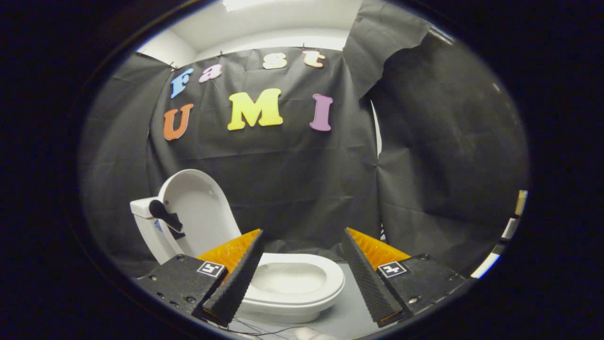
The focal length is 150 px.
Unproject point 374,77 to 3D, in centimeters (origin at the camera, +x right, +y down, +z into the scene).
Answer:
(43.9, -69.7, 71.9)

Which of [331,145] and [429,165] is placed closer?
[429,165]

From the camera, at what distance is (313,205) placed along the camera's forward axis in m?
1.089

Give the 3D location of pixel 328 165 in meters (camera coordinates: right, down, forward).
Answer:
(0.159, -0.051, 1.078)

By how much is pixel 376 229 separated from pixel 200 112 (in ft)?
5.715

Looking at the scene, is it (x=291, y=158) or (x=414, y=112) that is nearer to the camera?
(x=414, y=112)

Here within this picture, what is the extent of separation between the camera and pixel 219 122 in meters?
0.929

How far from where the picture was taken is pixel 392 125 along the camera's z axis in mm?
759

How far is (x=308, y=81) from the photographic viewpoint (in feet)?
3.270

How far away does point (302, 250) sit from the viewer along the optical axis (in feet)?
3.548

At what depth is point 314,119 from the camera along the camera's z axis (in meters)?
1.030

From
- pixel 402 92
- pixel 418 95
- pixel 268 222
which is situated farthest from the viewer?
pixel 268 222

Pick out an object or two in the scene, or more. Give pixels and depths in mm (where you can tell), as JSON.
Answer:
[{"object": "cloth wall", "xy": [292, 189], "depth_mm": 1062}, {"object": "toilet", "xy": [264, 283]}, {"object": "seat", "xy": [295, 281]}, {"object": "thin wire", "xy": [264, 329]}, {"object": "floor", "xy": [351, 317]}, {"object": "hinge block", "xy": [158, 209]}]

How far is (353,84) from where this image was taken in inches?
38.66

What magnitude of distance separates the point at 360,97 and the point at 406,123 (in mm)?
488

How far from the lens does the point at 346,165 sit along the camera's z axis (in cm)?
105.9

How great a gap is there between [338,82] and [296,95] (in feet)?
1.289

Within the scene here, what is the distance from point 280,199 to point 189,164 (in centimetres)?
78.0
